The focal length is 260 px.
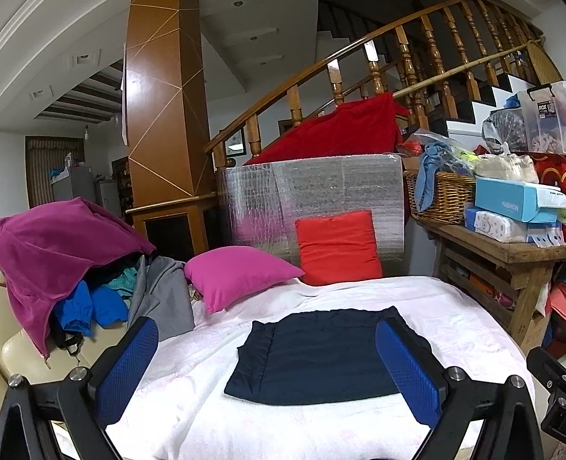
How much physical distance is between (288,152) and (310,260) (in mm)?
582

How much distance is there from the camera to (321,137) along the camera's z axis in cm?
131.2

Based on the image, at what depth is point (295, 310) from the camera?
945mm

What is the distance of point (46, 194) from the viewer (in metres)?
3.013

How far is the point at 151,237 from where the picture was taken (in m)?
1.279

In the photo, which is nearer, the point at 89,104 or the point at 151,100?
the point at 151,100

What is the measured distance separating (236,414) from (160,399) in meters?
0.213

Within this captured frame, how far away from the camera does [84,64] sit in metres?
1.879

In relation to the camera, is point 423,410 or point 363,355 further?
point 363,355

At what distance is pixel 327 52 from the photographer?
3.504m

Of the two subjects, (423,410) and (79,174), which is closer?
(423,410)

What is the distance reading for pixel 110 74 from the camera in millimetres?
2617

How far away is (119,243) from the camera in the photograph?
2.763 feet

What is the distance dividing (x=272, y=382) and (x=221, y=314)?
491 millimetres

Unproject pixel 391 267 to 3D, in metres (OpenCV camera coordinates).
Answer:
(0.622, 0.209, 1.375)

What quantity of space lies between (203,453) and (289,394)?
234 mm

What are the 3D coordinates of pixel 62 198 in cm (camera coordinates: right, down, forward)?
(-373.9, -62.1, 317.9)

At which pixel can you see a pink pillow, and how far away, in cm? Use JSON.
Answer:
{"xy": [238, 278], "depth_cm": 90.1}
